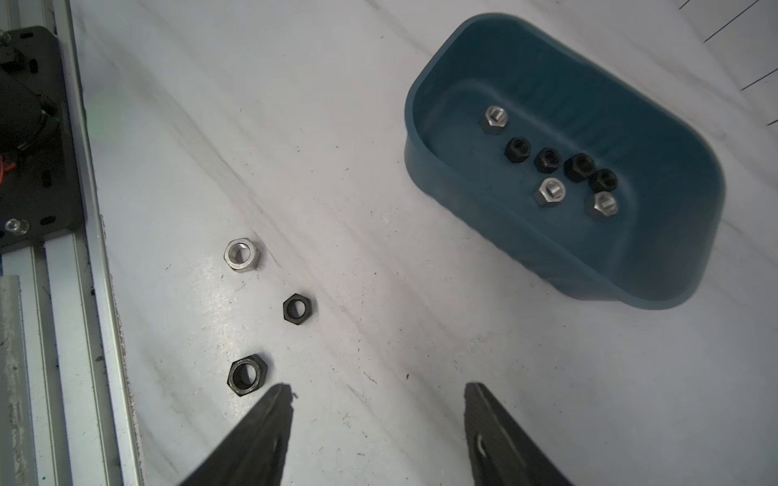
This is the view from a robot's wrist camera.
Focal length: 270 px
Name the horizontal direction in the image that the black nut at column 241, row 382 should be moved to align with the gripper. right
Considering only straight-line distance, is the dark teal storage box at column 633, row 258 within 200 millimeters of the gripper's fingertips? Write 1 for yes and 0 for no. 0
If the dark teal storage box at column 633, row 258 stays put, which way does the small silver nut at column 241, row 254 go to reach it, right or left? right
